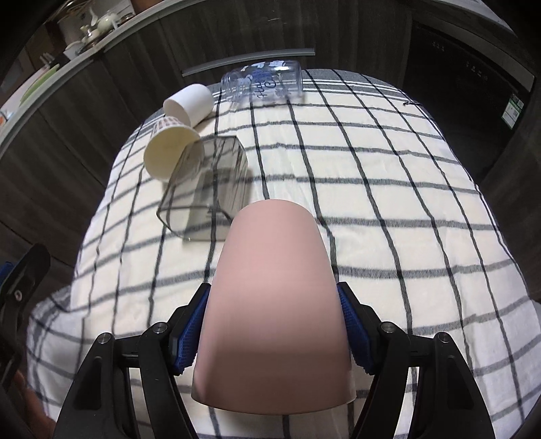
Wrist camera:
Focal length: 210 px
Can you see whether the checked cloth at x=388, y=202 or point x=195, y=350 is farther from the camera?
the checked cloth at x=388, y=202
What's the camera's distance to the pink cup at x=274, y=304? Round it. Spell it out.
eight centimetres
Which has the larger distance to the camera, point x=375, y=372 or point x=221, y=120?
point x=221, y=120
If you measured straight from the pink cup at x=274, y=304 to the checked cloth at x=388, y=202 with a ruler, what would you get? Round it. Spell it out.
seventeen centimetres
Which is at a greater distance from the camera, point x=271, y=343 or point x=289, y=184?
point x=289, y=184
